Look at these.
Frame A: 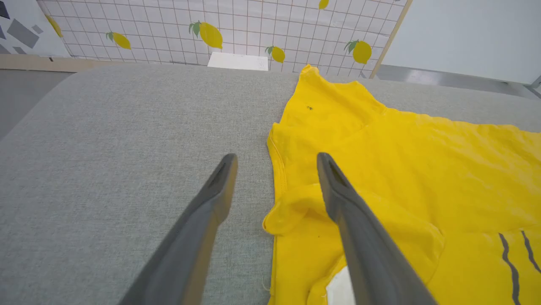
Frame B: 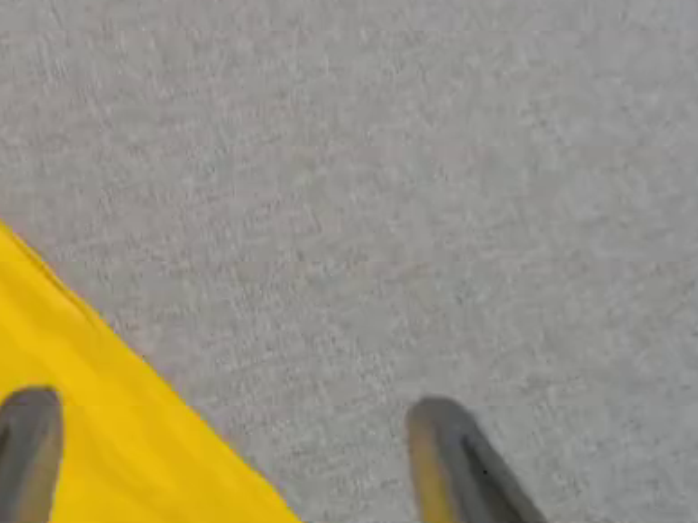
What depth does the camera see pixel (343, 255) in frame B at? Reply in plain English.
The z-distance from the camera to pixel (343, 255) in frame B is 0.205 m.

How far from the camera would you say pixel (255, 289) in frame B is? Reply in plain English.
From where the picture was taken, pixel (255, 289) in frame B is about 0.200 m away.

